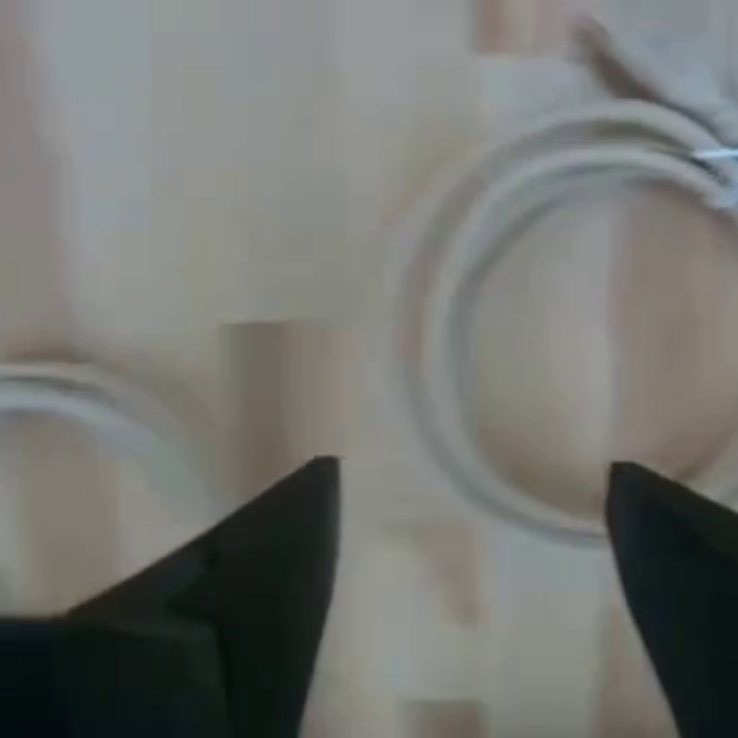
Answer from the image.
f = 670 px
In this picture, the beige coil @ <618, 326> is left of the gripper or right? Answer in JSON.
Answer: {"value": "right"}
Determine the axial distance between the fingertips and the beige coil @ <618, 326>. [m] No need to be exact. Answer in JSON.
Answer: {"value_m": 0.12}
